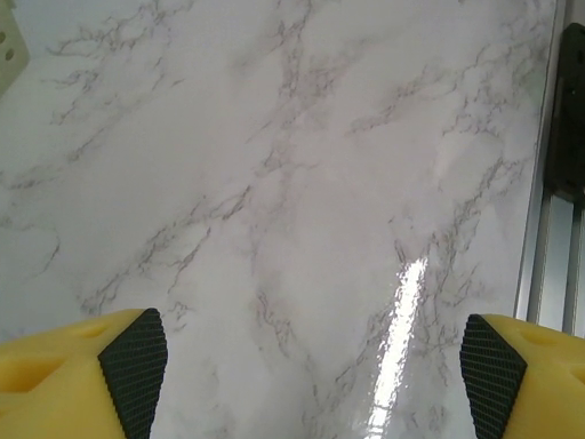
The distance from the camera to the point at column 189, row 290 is 0.275 metres.
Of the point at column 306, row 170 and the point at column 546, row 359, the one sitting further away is the point at column 306, row 170.
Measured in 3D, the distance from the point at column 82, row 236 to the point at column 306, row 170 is 0.150 metres.
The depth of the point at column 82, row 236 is 0.272 metres.
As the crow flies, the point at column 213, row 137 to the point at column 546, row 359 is 0.271 metres.
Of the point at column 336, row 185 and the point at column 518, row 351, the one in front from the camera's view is the point at column 518, row 351.
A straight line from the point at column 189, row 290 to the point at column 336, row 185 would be 0.123 metres long.
